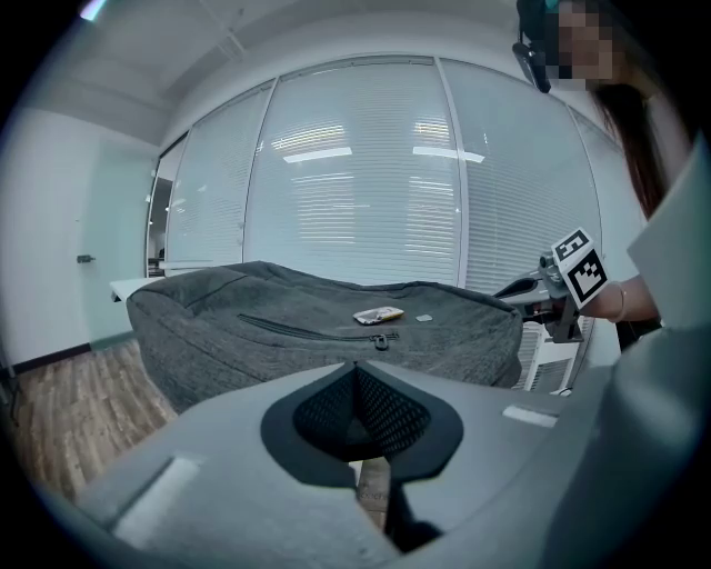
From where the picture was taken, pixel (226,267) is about 9.1 inches away.
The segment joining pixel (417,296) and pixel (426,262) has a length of 16.7 inches.
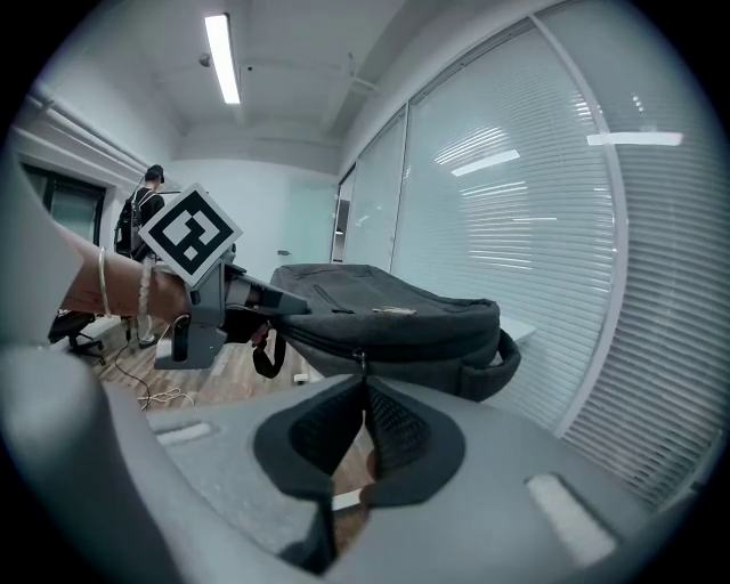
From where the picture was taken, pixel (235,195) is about 87.2 inches away.
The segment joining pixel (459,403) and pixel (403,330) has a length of 2.4 inches.
